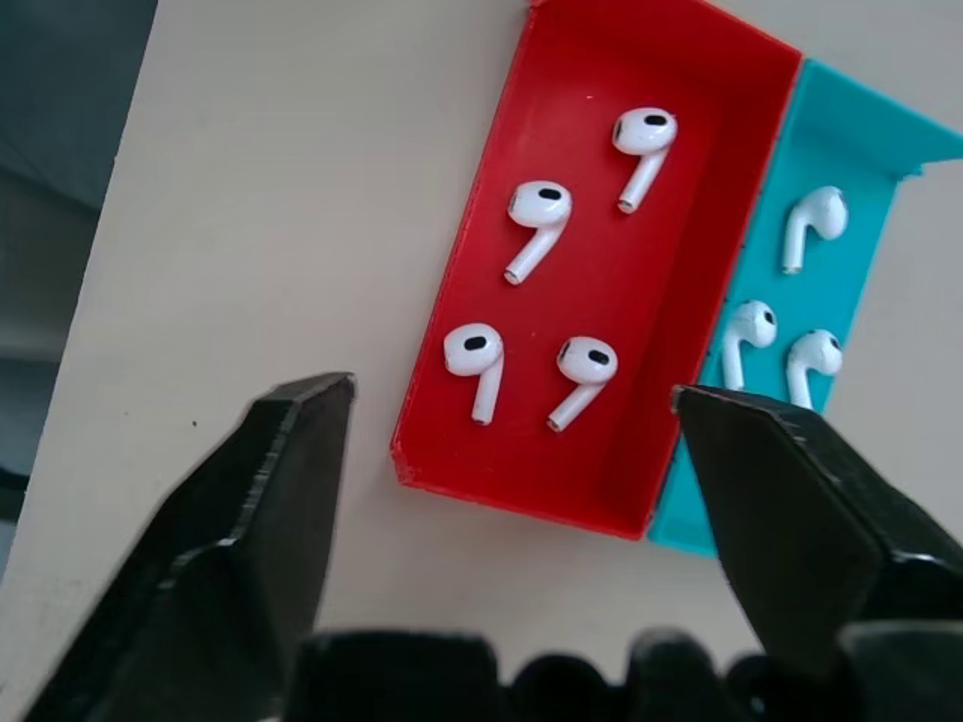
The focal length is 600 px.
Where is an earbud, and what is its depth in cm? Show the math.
Position in the image: (473, 346)
Opposite edges: (453, 374), (501, 374)
Apparent size = 501 - 453 = 48 px
Real size ~ 1.5 cm
Distance from the camera = focal length * real size / apparent size = 600 * 1.5 / 48 = 18.8 cm
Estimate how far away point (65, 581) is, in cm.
16.8
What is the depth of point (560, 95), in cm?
18.5
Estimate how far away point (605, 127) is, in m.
0.189
